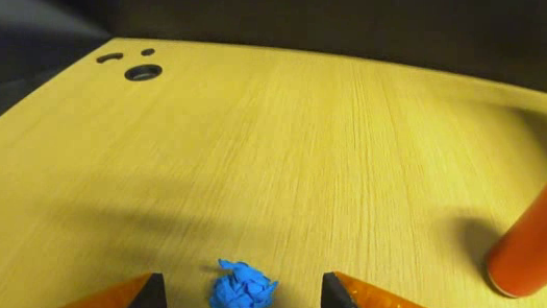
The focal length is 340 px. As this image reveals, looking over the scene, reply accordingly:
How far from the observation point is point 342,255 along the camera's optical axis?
0.717ft

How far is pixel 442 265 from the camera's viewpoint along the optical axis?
0.21 metres

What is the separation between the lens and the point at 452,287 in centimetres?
19.6

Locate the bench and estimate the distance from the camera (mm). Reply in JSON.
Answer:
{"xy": [241, 165], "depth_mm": 284}

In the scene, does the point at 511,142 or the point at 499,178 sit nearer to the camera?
the point at 499,178

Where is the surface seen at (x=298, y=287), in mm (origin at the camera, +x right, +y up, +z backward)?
(17, -96, -197)

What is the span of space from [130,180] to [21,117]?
0.20 meters

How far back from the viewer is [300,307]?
185 millimetres

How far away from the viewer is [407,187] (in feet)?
0.91

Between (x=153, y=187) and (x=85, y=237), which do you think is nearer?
(x=85, y=237)

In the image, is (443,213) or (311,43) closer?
(443,213)

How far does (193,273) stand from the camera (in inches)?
7.77

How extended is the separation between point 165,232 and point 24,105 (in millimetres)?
290

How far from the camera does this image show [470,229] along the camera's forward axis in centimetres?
24.0

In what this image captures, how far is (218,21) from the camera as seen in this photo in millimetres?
430

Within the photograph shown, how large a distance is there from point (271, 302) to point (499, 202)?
0.772 feet

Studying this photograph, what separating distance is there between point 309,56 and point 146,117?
269 mm

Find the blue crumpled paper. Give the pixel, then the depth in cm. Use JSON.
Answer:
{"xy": [242, 290], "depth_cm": 18.2}

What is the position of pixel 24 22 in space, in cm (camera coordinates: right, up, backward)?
(-39.6, 23.5, -38.5)
